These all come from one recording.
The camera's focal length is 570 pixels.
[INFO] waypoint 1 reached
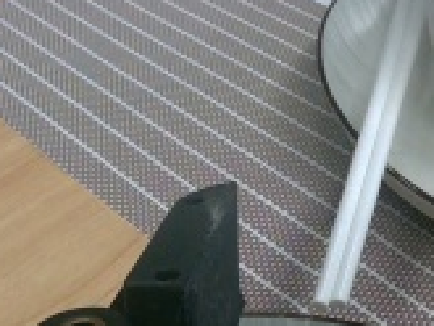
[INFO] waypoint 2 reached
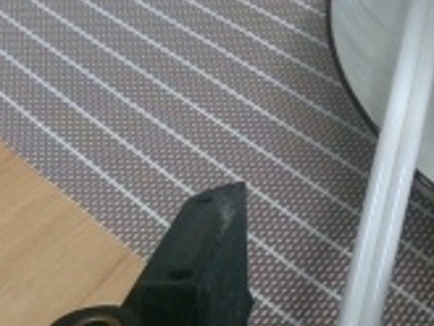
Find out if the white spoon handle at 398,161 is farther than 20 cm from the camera no
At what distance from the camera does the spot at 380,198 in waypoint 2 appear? 12.5 cm
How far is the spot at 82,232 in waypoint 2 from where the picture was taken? 17.7 cm
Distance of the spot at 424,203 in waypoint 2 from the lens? 16.3 cm
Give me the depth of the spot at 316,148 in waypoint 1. 21.8 cm
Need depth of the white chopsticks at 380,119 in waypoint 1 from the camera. 17.3 cm
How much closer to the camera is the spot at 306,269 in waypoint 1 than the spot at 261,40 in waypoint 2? 3.6 cm
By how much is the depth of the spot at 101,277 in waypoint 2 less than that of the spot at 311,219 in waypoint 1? 2.8 cm
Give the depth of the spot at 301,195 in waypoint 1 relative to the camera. 20.2 cm
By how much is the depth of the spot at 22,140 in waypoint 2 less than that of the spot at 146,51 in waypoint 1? 6.7 cm
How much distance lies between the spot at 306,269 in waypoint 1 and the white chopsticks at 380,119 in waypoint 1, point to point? 5.3 cm
